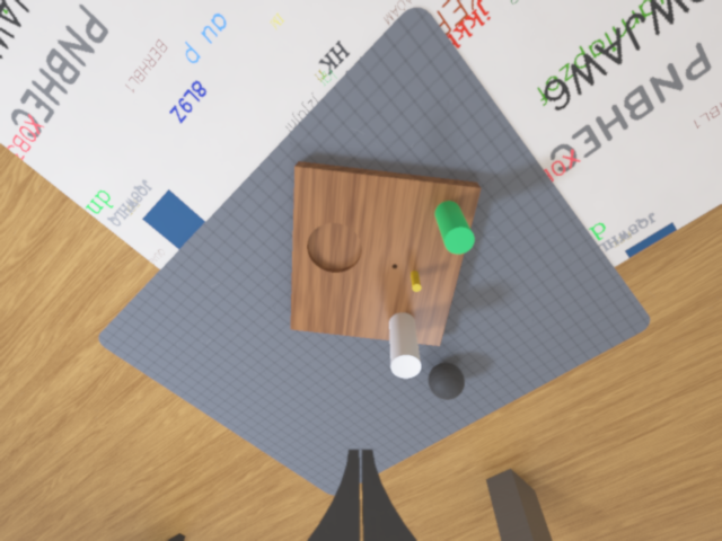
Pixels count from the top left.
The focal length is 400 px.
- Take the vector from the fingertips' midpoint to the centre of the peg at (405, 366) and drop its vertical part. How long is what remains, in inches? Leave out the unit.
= 4.6
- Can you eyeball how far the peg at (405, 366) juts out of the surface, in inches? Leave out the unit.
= 2.5
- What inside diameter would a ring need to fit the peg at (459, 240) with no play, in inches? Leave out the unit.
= 0.9
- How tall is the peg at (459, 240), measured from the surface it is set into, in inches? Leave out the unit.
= 2.3
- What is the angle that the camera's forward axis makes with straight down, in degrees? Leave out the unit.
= 29
